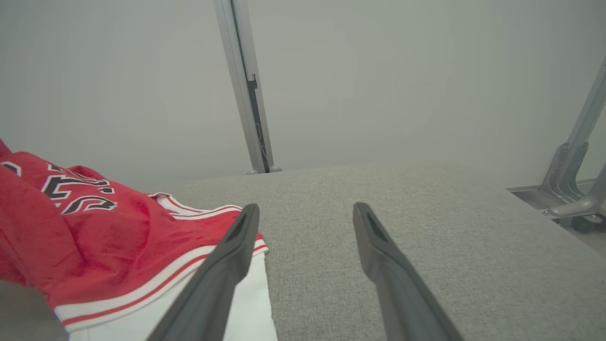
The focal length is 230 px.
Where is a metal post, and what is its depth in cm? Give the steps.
Pixel: (245, 94)
Opposite edges: (233, 88), (261, 82)
Span in the image = sqrt((261 - 233)^2 + (88 - 82)^2) = 29 px
Physical span ≈ 7.4 cm
Depth = focal length * physical span / span in the image = 230 * 7.4 / 29 = 58.7 cm
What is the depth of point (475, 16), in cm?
54.9
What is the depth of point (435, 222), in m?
0.263
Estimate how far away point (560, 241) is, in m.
0.226
